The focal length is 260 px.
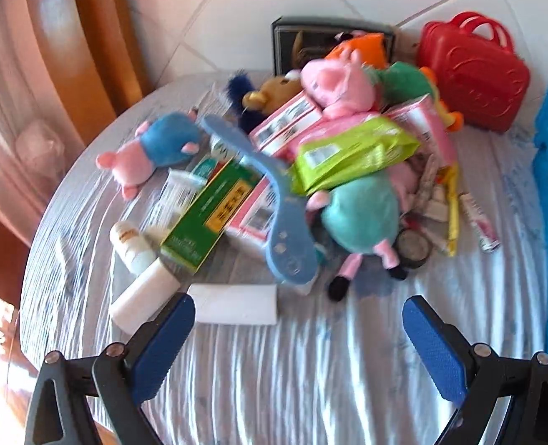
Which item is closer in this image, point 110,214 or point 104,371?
point 104,371

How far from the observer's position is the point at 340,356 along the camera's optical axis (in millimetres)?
246

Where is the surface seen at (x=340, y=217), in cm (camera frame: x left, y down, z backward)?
(-7.2, -0.5, -27.1)

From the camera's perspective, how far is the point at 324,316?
0.275 m

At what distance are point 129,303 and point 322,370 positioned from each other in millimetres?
238

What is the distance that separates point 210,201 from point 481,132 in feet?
2.039

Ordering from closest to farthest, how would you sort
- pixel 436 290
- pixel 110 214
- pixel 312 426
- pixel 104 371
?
pixel 104 371, pixel 312 426, pixel 436 290, pixel 110 214

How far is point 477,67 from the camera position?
0.338 meters

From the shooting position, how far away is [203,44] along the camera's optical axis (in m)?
0.612

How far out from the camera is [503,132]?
1.422 ft

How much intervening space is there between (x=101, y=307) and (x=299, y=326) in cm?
28.4

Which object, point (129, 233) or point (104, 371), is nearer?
point (104, 371)

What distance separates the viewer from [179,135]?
0.385 meters

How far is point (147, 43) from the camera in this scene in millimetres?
608

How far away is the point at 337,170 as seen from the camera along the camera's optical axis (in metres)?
0.280

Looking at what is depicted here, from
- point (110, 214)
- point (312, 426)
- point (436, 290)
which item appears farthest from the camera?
point (110, 214)

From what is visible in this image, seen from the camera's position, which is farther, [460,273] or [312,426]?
[460,273]

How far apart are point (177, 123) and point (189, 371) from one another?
0.367 metres

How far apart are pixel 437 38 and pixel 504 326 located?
1.783ft

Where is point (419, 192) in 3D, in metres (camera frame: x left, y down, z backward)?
(-0.203, -0.043, -0.316)

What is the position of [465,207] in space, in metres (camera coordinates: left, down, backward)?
(-0.302, -0.024, -0.324)

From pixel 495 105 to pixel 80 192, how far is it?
3.168 ft

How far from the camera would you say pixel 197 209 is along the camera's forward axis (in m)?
0.303
